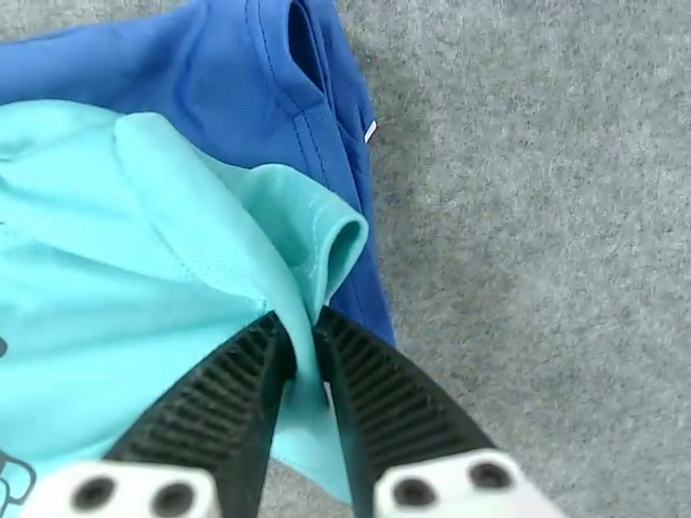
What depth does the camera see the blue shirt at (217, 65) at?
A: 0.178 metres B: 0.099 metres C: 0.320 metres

A: 0.178 metres

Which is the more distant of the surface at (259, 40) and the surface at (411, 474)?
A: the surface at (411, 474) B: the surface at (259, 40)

B: the surface at (259, 40)

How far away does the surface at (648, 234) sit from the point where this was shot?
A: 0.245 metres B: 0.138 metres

A: 0.245 metres

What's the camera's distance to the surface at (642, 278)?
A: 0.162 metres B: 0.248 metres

B: 0.248 metres

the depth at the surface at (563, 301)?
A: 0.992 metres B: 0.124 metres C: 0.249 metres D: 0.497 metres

C: 0.249 metres

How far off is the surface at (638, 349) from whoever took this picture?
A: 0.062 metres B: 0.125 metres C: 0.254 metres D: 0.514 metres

C: 0.254 metres

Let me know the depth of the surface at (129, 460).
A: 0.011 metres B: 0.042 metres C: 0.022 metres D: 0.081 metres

D: 0.081 metres

